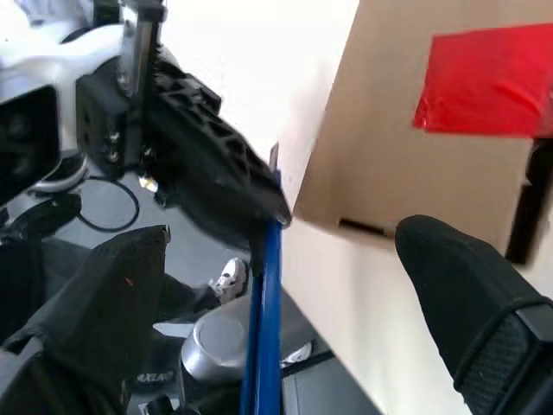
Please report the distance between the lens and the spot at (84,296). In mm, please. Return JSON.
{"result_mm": 61}
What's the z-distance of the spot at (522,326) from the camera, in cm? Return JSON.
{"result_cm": 5.6}
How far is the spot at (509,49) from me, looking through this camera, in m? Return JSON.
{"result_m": 0.121}
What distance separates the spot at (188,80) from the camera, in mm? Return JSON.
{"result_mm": 152}
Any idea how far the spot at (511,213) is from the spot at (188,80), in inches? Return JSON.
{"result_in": 5.3}
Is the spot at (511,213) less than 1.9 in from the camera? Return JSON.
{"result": false}
